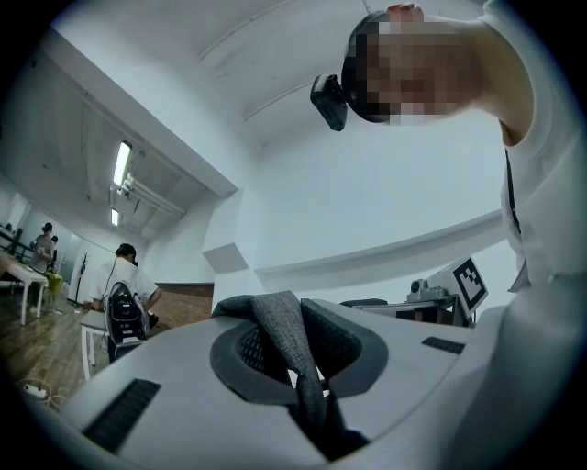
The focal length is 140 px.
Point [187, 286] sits 1634 millimeters from the camera.
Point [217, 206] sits 1233 millimeters from the camera.
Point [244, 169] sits 1301 millimeters from the camera.
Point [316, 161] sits 1120 millimeters from the camera.
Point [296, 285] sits 906 millimeters from the camera.
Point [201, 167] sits 923 millimeters from the camera.
